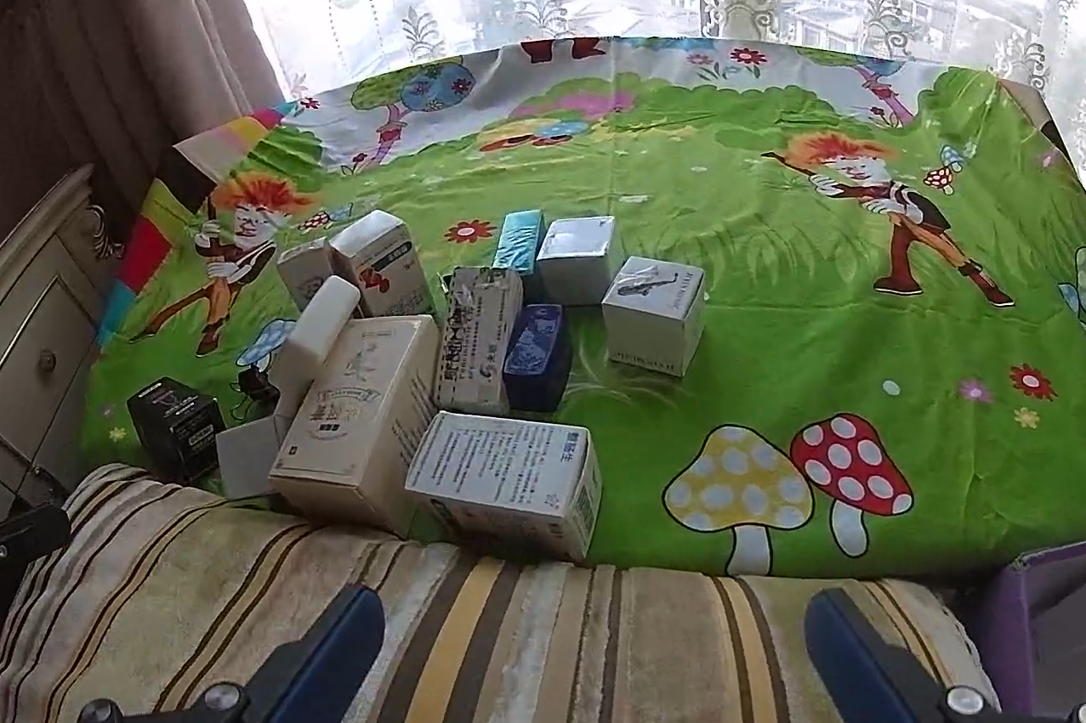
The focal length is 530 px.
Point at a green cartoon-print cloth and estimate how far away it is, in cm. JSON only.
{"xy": [844, 316], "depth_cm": 27.2}
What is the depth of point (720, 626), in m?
0.15
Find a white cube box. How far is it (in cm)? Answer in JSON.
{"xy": [656, 316], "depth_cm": 23.5}
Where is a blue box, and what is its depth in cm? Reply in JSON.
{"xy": [537, 353], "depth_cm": 24.6}
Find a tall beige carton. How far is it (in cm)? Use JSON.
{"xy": [360, 420], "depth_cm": 20.4}
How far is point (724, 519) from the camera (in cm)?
21.5
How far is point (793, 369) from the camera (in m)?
0.26
